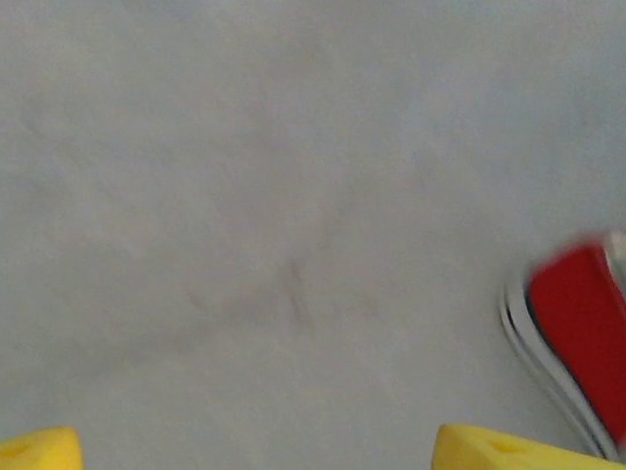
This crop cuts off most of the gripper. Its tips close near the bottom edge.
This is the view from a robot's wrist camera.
(1) What left-right shift would put the TCP in line with the shoe, in centimetres? Round it. Use a full sentence.
Solution: For the fingers to line up with the shoe, the hand should shift 18 cm right.
(2) How much reach is still needed along the approach axis to get level with the shoe, in centimetres? Round it. Use a full sentence.
Solution: The gripper's remaining advance to be level with the shoe is 15 cm.
